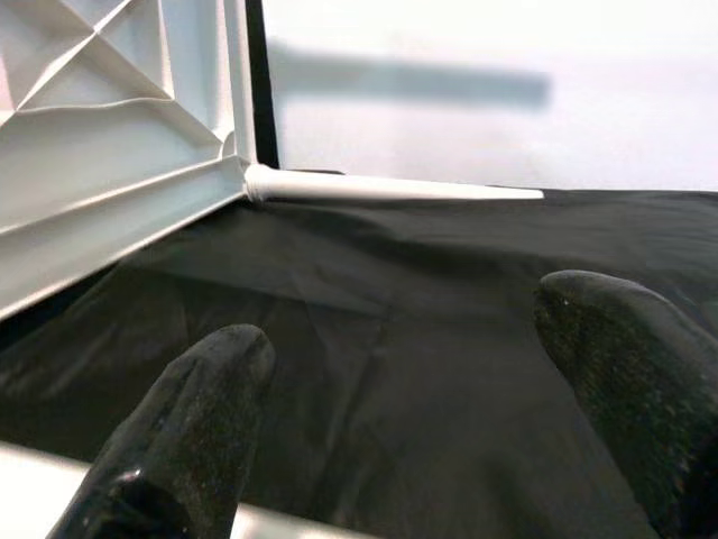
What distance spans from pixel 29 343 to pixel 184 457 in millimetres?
276

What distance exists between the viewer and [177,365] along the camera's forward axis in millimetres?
77

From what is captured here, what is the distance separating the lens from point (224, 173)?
20.54 inches

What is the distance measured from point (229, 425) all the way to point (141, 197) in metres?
0.369

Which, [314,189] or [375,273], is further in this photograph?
[314,189]

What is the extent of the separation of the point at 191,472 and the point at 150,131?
39.0cm

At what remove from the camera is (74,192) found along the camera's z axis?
323 millimetres

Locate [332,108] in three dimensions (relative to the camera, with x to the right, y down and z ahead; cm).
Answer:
(-3.9, -21.8, 63.4)

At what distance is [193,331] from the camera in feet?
0.956

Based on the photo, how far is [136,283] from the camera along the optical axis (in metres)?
0.351

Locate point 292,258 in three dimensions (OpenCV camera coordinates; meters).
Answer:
(-0.062, -0.006, 0.418)

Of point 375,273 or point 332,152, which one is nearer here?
point 375,273

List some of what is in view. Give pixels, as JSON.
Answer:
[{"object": "leg", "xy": [136, 494]}]

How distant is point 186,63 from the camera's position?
0.429 meters

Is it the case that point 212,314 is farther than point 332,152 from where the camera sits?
No

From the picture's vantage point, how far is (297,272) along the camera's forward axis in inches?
15.40

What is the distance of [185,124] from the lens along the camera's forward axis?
43.3cm

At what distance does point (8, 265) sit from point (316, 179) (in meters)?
0.400
